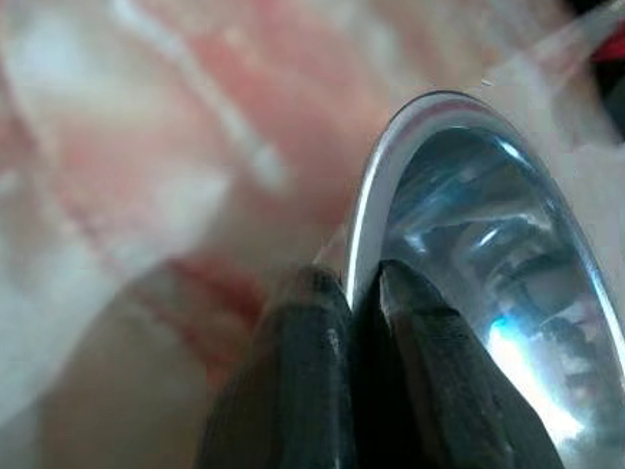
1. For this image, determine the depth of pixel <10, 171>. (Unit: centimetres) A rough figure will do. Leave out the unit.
12
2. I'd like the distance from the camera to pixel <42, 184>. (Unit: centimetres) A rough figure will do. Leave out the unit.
13
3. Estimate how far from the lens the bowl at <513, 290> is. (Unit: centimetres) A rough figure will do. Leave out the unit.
19
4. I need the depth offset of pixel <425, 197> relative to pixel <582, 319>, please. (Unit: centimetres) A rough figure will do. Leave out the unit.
-3
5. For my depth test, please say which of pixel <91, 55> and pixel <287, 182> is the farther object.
pixel <287, 182>
